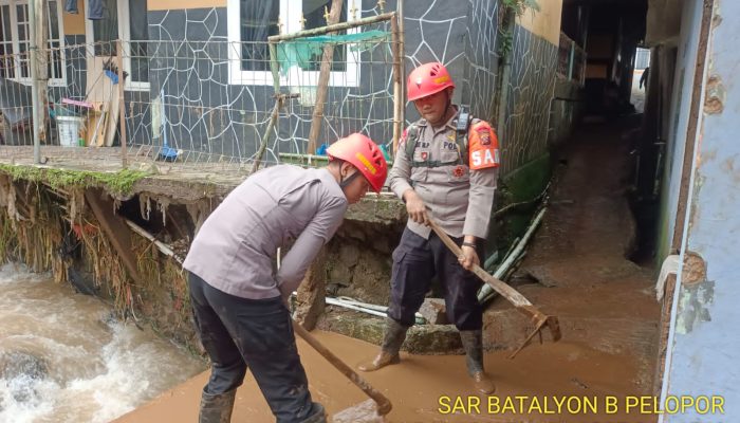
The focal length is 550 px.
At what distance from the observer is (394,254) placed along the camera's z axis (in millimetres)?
3482

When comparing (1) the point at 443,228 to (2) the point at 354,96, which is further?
(2) the point at 354,96

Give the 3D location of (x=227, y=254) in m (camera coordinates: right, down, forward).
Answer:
(-0.60, 0.18, 2.31)

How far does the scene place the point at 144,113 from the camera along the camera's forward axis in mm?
7699

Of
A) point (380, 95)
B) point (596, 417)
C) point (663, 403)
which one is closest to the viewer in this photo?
point (663, 403)

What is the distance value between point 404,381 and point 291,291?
139cm

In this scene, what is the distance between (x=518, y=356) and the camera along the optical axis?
3.86 m

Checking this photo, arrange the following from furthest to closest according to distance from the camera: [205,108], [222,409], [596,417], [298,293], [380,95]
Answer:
[205,108], [380,95], [298,293], [596,417], [222,409]

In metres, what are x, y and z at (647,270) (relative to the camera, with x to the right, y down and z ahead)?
(2.92, 0.62, 5.77)

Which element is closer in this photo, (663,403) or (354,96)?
(663,403)

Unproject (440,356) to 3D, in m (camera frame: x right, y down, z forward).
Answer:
(0.50, 1.03, 3.86)

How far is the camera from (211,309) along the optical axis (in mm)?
2479

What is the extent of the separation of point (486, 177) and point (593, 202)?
572cm

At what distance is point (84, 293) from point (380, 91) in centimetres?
509

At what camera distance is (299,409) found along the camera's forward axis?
2.43 metres

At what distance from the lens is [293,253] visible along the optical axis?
2.37 m

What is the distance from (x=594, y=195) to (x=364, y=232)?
16.6 feet

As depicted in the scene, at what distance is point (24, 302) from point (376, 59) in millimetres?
5614

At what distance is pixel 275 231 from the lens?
236cm

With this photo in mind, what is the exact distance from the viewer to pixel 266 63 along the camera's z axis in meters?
6.28

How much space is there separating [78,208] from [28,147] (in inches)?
108

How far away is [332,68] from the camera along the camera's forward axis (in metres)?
5.64

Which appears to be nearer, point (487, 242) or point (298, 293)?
point (298, 293)
